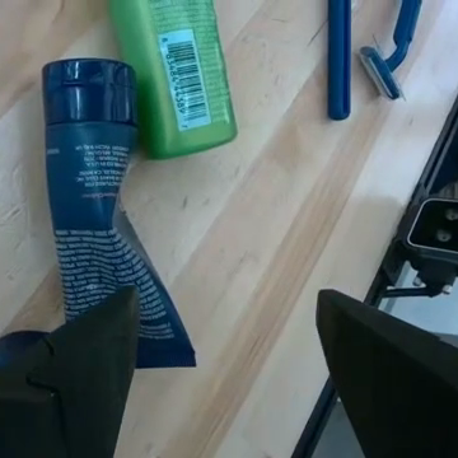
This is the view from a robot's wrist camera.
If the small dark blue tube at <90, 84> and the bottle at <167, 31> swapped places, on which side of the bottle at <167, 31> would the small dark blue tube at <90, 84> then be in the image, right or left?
right
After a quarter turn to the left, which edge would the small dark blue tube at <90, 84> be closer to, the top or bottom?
bottom
